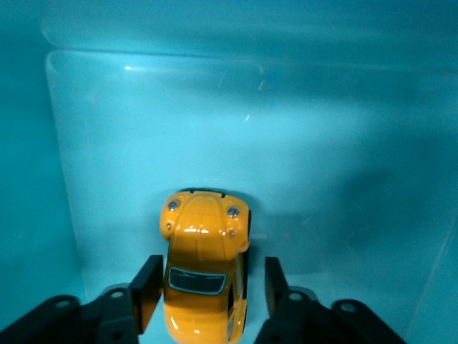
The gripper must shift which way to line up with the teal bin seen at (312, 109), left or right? right
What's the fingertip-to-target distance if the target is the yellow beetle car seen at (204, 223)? 40 millimetres
